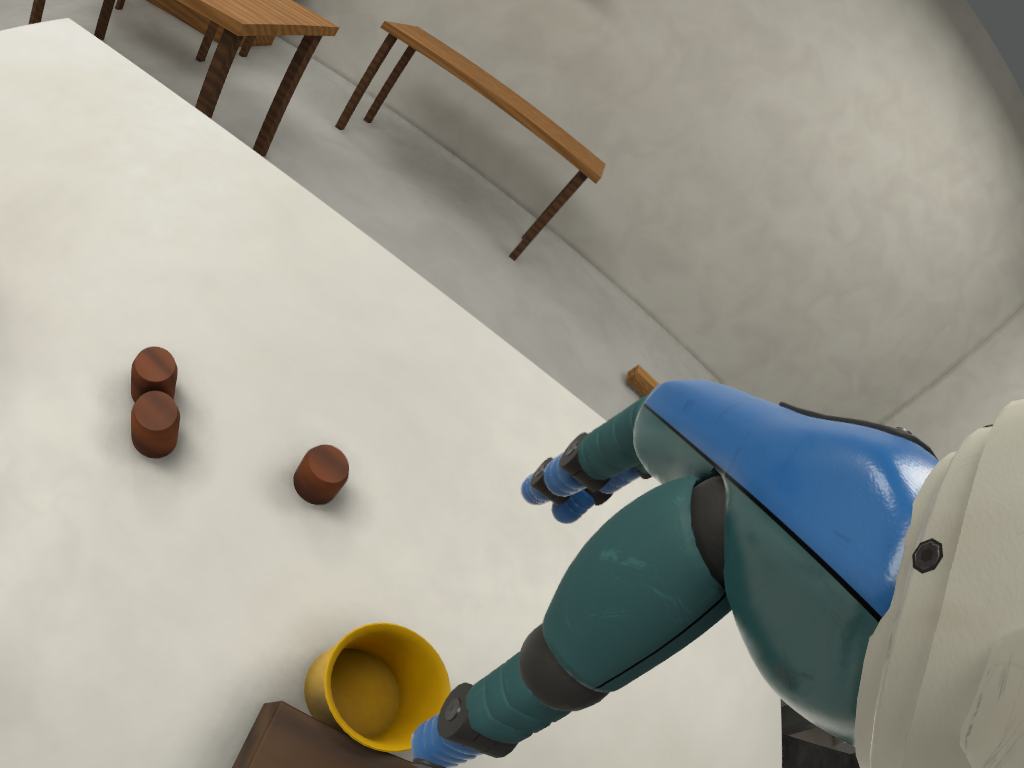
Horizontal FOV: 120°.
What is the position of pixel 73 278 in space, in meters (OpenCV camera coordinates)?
(-0.410, -0.099, 0.319)

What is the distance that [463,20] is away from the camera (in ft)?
9.525

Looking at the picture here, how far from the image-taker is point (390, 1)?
9.446 ft

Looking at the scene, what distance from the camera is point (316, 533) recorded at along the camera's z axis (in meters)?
0.359

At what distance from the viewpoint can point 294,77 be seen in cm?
178.0

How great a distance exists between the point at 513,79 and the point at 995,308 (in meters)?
4.766

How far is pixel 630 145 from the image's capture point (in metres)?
3.221

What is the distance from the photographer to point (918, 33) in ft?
6.629

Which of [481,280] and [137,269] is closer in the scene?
[137,269]

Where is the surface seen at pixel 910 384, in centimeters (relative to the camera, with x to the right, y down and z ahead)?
(385.0, 0.5, 362.4)

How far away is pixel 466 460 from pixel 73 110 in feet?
2.377

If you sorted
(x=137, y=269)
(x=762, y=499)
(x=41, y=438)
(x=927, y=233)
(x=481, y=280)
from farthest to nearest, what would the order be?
(x=927, y=233)
(x=481, y=280)
(x=137, y=269)
(x=41, y=438)
(x=762, y=499)

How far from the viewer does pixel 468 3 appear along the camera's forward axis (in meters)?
2.817

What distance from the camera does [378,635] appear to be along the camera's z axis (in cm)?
28.7

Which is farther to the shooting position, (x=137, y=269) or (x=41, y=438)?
(x=137, y=269)

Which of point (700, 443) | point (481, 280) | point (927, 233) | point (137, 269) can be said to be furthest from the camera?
point (927, 233)

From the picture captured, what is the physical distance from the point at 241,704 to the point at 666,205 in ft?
12.436

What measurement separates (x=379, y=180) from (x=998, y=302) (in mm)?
5328

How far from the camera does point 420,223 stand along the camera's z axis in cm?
259.3

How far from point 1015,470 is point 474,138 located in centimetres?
392.6

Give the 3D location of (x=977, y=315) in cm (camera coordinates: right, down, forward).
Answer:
(431.7, -63.5, 303.5)

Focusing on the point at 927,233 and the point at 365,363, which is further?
the point at 927,233

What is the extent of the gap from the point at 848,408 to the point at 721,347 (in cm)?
154.5
